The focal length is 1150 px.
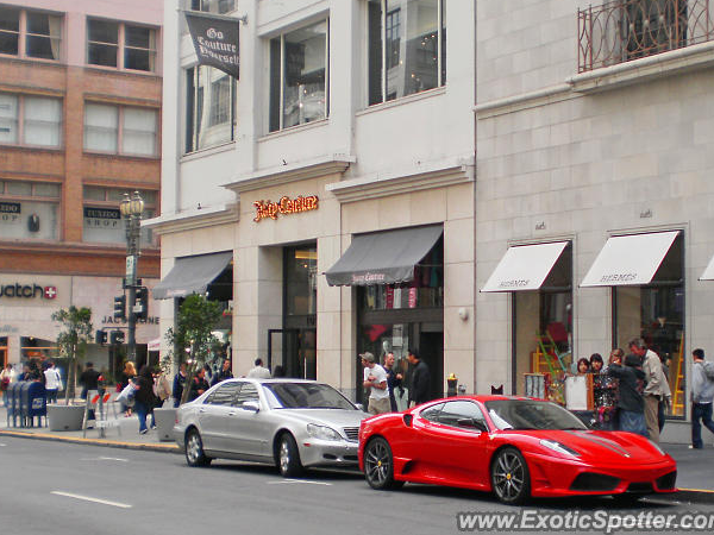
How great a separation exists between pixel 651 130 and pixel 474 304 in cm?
561

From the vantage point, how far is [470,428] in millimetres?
14156

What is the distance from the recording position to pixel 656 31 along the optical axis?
2103 centimetres

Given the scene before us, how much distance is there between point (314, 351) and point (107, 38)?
31421 millimetres

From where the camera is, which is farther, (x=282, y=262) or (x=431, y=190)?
(x=282, y=262)

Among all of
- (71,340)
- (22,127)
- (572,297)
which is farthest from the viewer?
(22,127)

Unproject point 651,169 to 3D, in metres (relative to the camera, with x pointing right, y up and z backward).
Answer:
(5.32, 1.77, -20.78)

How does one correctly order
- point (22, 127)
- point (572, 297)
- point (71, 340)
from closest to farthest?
point (572, 297), point (71, 340), point (22, 127)

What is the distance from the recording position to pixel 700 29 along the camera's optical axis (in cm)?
2018

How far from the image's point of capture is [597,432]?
1394 centimetres

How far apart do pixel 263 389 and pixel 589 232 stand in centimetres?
726

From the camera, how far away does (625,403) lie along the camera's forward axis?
16991 mm

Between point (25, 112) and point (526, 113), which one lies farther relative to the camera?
point (25, 112)

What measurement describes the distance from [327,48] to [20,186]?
28.5m

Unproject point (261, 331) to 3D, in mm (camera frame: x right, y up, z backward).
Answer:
(-2597, -1726, -31267)

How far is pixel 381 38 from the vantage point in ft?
91.9

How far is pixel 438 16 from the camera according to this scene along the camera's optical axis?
26177mm

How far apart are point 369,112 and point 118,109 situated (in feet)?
103

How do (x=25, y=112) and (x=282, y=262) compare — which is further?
(x=25, y=112)

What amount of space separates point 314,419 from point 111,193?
40.8 m

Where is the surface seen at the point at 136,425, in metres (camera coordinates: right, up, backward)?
(-6.03, -4.31, -31.52)

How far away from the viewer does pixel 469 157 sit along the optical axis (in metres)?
24.5

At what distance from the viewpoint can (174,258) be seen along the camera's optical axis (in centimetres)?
3550
